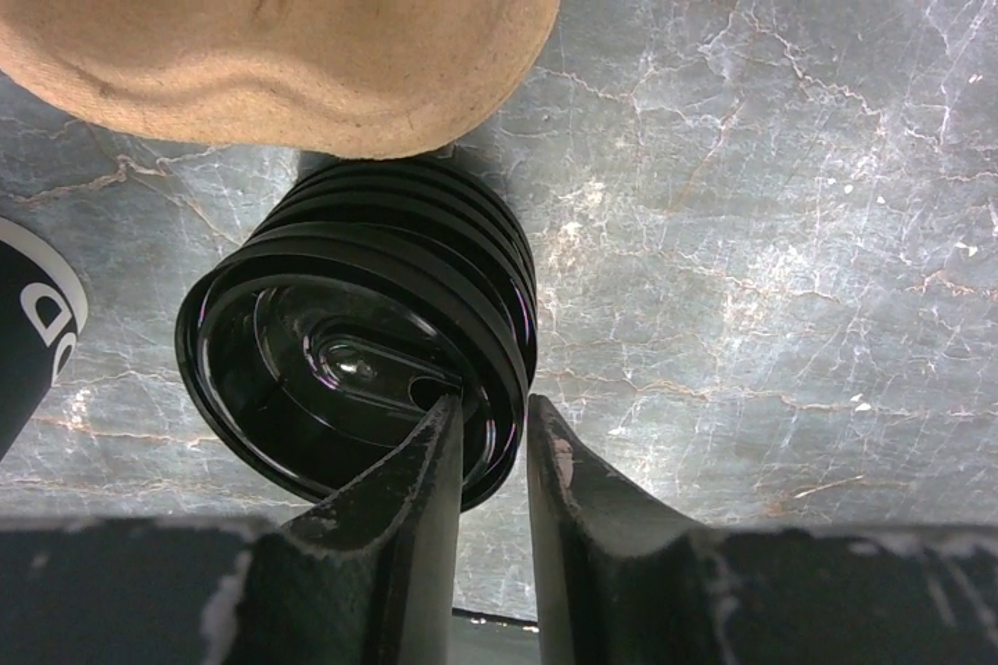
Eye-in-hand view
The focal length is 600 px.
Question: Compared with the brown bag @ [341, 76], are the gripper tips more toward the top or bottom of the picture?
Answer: bottom

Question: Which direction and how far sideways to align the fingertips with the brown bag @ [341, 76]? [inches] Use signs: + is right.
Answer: -1.1

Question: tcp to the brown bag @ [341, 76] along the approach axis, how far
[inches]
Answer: 1.1

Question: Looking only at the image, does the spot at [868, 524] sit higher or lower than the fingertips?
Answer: lower

